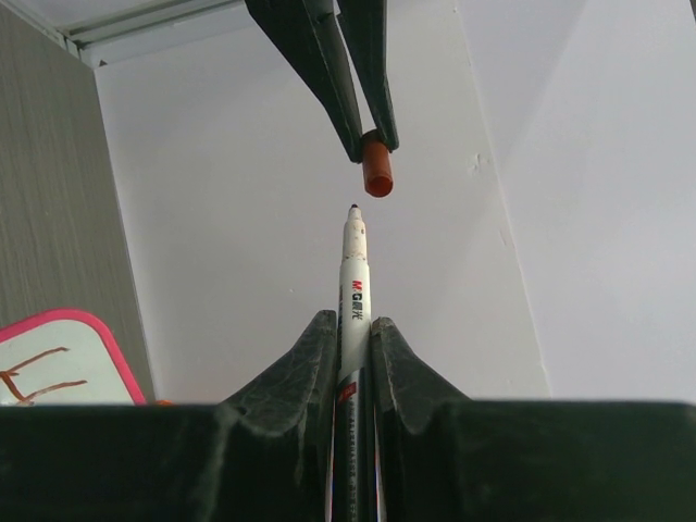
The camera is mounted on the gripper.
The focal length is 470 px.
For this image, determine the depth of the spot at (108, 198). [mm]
~729 millimetres
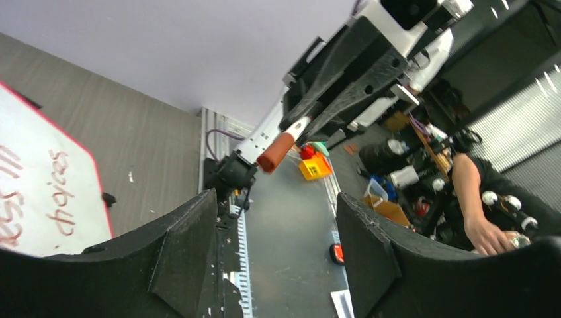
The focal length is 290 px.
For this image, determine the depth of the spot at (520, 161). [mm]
~3790 millimetres
